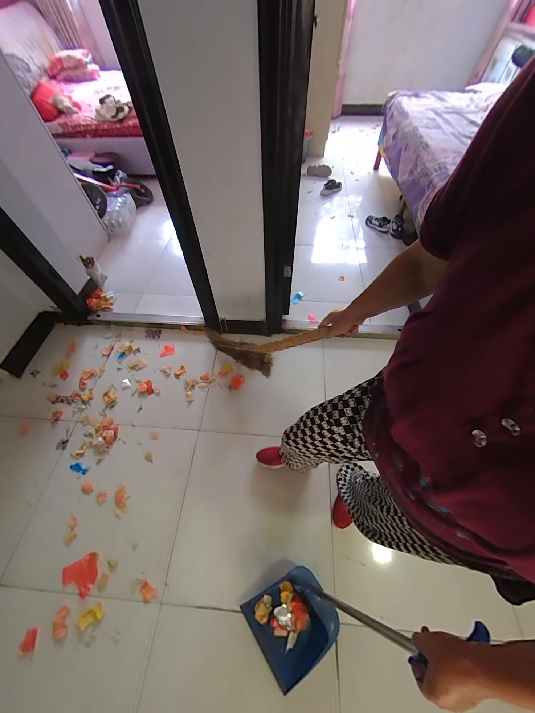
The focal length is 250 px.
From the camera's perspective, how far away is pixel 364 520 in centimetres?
66.2

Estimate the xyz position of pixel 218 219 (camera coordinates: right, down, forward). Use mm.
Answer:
(-222, -617, 1148)

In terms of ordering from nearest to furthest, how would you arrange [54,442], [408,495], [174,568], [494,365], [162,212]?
[494,365], [408,495], [174,568], [54,442], [162,212]

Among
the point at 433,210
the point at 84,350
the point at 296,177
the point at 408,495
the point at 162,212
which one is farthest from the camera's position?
the point at 162,212

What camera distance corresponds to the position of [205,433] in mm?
1240

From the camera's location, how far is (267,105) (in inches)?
31.82

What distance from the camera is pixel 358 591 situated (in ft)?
2.903

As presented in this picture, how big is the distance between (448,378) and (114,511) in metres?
1.314

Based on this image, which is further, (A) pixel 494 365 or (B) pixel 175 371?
(B) pixel 175 371

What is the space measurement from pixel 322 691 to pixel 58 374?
201.1cm

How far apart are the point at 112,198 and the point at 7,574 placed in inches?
95.76

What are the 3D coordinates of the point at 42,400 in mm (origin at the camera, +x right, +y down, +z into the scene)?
(-1177, 230, 1329)

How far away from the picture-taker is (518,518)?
0.174 m

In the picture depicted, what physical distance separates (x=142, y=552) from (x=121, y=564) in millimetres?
76

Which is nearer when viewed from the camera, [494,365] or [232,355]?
[494,365]

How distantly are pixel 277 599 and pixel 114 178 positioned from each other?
304.8 centimetres

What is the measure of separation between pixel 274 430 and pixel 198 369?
555mm

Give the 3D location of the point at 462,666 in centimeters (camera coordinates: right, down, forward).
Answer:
(23.7, 37.7, 31.0)

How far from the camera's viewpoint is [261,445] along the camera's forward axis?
119.8 cm

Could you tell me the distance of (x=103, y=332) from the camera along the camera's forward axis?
5.252 ft

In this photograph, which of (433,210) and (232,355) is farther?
(232,355)

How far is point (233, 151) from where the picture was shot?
91.8cm

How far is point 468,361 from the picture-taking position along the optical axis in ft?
0.648
